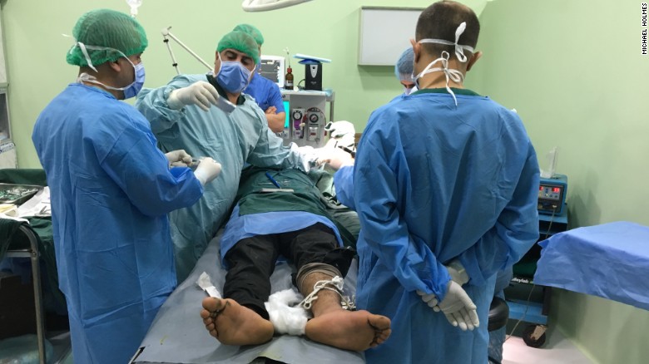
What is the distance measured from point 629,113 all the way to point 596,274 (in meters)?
0.97

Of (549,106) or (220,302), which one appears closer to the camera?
(220,302)

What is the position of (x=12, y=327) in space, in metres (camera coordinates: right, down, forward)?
(-1.51, 0.70, 2.30)

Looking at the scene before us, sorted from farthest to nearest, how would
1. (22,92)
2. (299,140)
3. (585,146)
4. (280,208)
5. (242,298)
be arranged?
(22,92), (299,140), (585,146), (280,208), (242,298)

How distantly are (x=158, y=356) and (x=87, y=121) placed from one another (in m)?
0.65

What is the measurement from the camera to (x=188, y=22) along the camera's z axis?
13.8 feet

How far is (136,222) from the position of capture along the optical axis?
1.42 meters

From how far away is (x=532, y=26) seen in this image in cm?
330

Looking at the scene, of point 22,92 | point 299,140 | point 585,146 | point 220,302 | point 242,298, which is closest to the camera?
point 220,302

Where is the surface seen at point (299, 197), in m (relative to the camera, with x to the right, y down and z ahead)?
(-0.11, 0.07, 2.09)

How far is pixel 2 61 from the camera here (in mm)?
4070

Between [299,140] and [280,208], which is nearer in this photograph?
[280,208]

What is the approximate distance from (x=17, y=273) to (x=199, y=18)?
2.74 m

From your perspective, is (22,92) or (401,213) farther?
(22,92)

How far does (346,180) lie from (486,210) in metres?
0.45

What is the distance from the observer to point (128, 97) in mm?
1505

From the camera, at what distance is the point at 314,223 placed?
182cm

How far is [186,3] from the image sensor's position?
4.18 m

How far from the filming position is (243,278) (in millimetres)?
1489

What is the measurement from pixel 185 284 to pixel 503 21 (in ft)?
11.1

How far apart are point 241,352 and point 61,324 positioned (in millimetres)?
1786

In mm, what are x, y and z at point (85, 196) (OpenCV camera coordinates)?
(-672, 41, 1340)

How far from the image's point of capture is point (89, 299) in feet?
4.57
